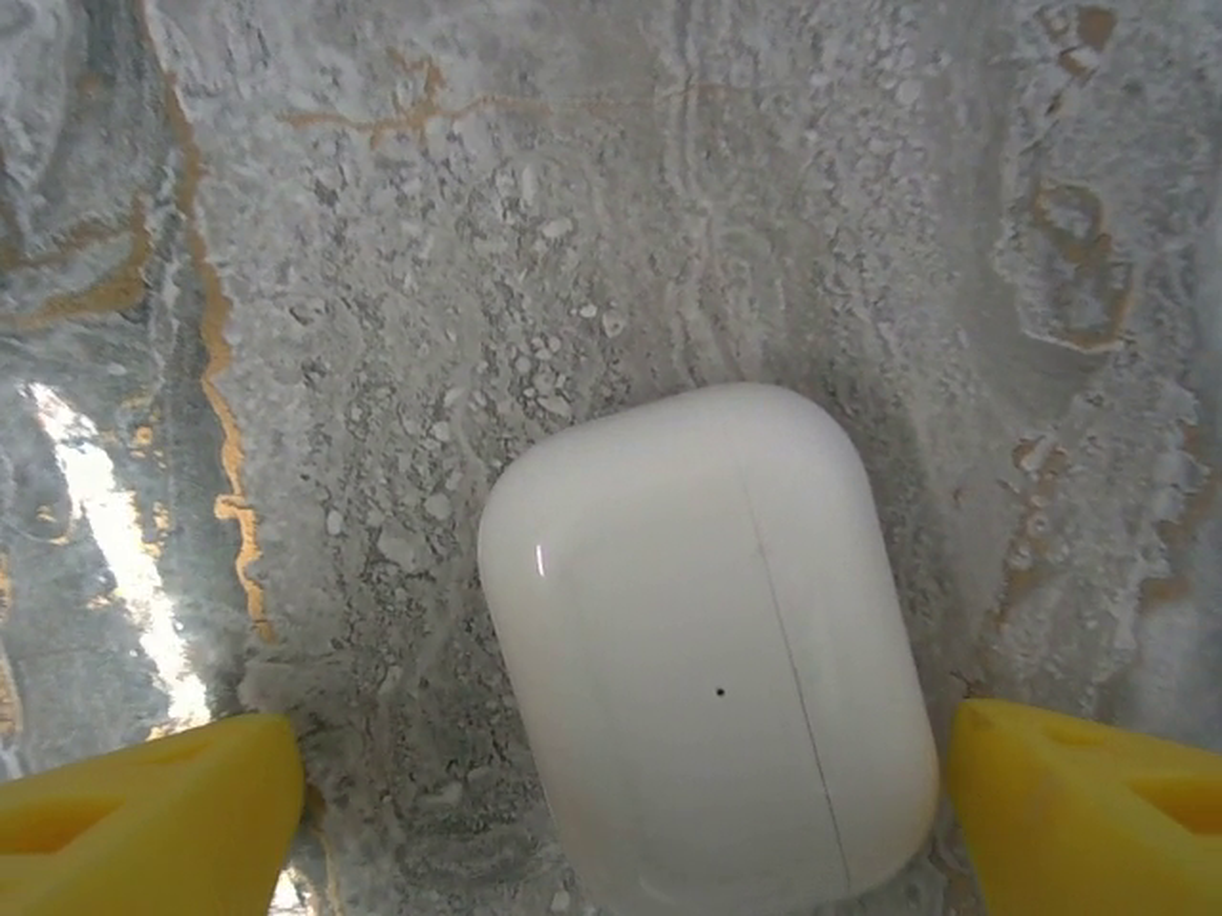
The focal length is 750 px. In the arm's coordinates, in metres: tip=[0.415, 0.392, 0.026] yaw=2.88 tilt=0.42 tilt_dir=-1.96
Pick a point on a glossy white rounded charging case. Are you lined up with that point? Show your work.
Glossy white rounded charging case: pixel (684, 571)
Spot straight below the gripper: (621, 740)
Offset right in the picture ≈ 0.006 m
Offset up in the picture ≈ 0.023 m
Picture right, in the arm's axes = (cos(yaw), sin(yaw)) = (cos(2.88), sin(2.88)) = (-0.966, 0.259)
Picture up, in the arm's axes = (-sin(yaw), cos(yaw)) = (-0.259, -0.966)
Move = offset right * picture right + offset up * picture up = 0.006 * (-0.966, 0.259) + 0.023 * (-0.259, -0.966) = (-0.012, -0.021) m
Target = tip + move = (0.415, 0.392) + (-0.012, -0.021) = (0.403, 0.371) m
Length of the move = sqrt((-0.012)^2 + (-0.021)^2) = 0.024 m
Lined up (within 0.02 m)? 0.024 >= 0.02, so no
